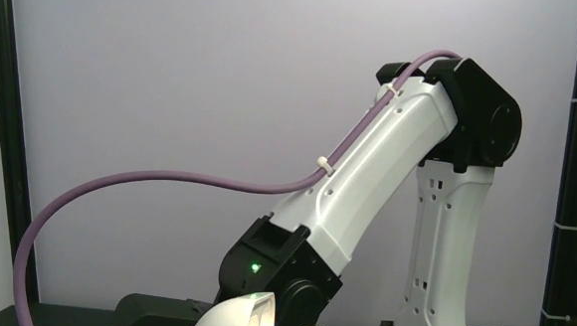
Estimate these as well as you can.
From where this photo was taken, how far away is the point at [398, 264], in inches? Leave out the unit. 30.3
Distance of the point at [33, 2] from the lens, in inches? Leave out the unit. 32.2
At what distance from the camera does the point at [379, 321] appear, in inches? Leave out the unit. 31.0
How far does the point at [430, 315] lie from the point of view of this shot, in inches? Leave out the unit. 16.5
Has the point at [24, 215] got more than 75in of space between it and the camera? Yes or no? no
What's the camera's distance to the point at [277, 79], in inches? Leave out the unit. 30.3
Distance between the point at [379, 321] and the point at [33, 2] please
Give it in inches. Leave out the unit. 34.0
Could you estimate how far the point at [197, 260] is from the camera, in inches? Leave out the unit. 32.8
